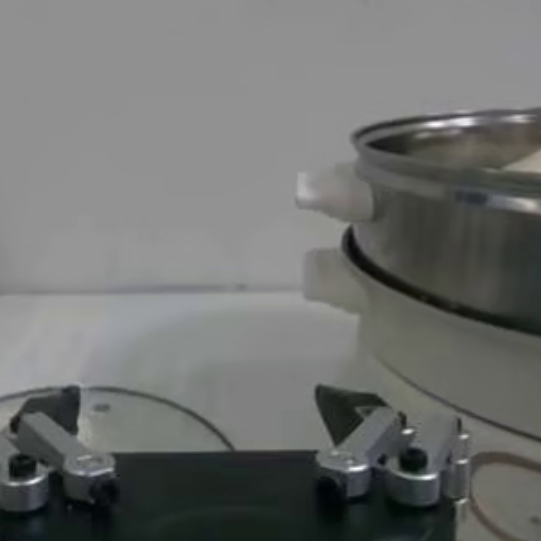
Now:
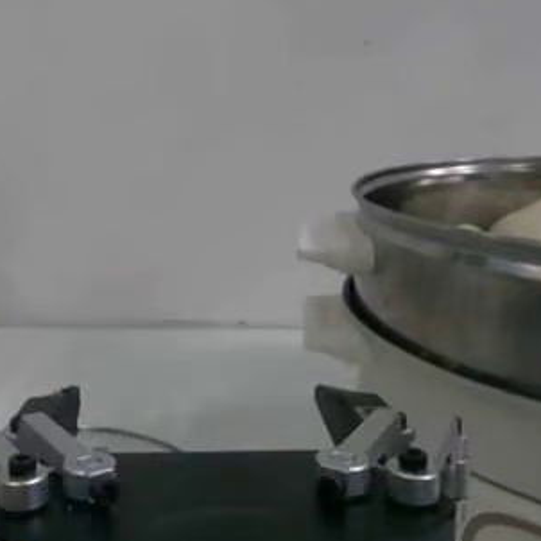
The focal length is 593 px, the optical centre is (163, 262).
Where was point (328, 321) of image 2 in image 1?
[328, 272]
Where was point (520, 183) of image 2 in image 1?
[520, 135]
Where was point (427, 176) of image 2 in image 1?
[426, 129]
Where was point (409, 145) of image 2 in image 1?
[408, 104]
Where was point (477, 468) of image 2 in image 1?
[476, 408]
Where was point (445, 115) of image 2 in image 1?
[444, 72]
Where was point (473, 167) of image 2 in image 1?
[473, 119]
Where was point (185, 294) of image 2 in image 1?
[184, 258]
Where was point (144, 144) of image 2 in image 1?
[141, 106]
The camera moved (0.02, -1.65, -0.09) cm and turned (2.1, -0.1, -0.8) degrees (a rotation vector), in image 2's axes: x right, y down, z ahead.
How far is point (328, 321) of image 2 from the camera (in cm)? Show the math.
Match in image 1: (328, 272)
Lens distortion: small
With the camera's turn undone = (328, 272) rotated by (-2.1, 0.1, 0.8) degrees = (329, 296)
Shift in y = 296 − 321 = -25 px
Pixels from centre = 296 − 262 = 34 px
Depth = (focal length × move down − pixels from centre × move ahead) / shift = (593 × (-1.65) − 34 × (-0.09)) / (-25) = (-978.45 − (-3.06)) / (-25) = -975.39 / (-25) = 39.0 cm
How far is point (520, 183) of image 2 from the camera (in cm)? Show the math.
Match in image 1: (520, 135)
Lens distortion: small
With the camera's turn undone = (520, 135) rotated by (-2.1, 0.1, 0.8) degrees = (520, 162)
Shift in y = 162 − 183 = -21 px
Pixels from centre = 162 − 262 = -100 px
Depth = (focal length × move down − pixels from centre × move ahead) / shift = (593 × (-1.65) − (-100) × (-0.09)) / (-21) = (-978.45 − 9) / (-21) = -987.45 / (-21) = 47.0 cm
